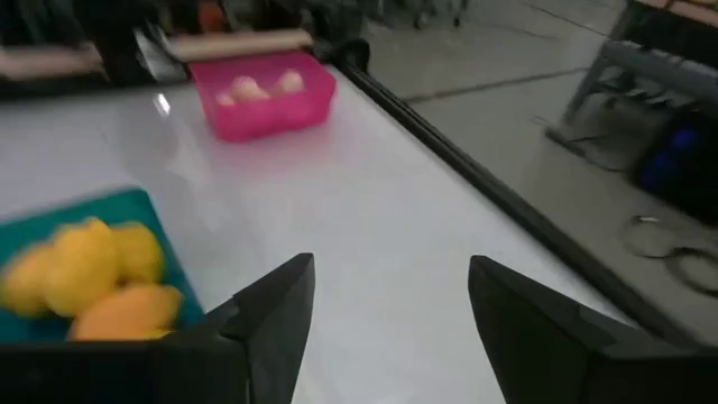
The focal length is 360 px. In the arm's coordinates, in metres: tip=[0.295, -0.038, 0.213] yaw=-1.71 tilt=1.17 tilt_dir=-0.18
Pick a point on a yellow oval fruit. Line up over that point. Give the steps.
Yellow oval fruit: at (81, 281)
Where the gripper would land: below the picture
Offset right in the picture ~ -0.203 m
Offset up in the picture ~ 0.085 m
Picture right, in the arm's axes = (cos(yaw), sin(yaw)) = (cos(-1.71), sin(-1.71)) = (-0.139, -0.990)
Picture up, in the arm's axes = (-sin(yaw), cos(yaw)) = (0.990, -0.139)
Move = offset right * picture right + offset up * picture up = -0.203 * (-0.139, -0.990) + 0.085 * (0.990, -0.139) = (0.112, 0.189) m
Target = tip + move = (0.295, -0.038) + (0.112, 0.189) = (0.407, 0.151) m
Length of the move = sqrt(0.112**2 + 0.189**2) = 0.220 m
Lined up already (within 0.02 m)? 0.220 >= 0.02, so no
